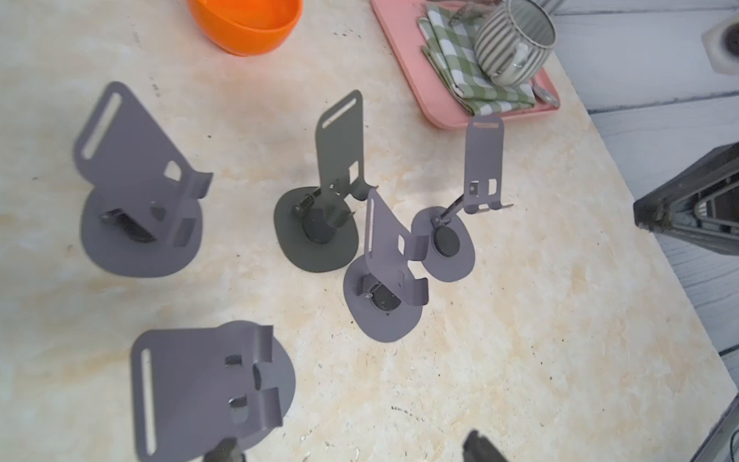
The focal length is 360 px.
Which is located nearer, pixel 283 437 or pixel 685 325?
pixel 283 437

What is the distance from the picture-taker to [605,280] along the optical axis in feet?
1.727

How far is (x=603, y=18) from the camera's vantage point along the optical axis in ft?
2.201

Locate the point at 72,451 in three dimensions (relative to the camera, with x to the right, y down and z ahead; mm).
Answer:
(-183, 127, 208)

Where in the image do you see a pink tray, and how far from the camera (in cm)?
(397,25), 50.7 cm

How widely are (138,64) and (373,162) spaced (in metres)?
0.240

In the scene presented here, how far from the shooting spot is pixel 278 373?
0.920 ft

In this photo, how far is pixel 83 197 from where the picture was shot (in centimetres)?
25.9

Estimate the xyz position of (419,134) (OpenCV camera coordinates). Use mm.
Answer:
(60, -110, 457)

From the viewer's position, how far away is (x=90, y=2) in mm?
316

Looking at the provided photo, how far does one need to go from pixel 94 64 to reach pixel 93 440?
0.276 m

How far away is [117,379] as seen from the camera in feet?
0.758

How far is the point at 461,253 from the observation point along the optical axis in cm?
41.8

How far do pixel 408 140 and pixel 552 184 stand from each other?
0.806 feet

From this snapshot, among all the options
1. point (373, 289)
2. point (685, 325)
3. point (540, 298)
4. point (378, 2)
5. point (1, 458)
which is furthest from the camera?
point (685, 325)

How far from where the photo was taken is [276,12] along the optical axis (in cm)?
37.3

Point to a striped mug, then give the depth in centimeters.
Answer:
(513, 39), 48.6 centimeters

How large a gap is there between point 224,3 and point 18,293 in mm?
297

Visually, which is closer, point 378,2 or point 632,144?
point 378,2
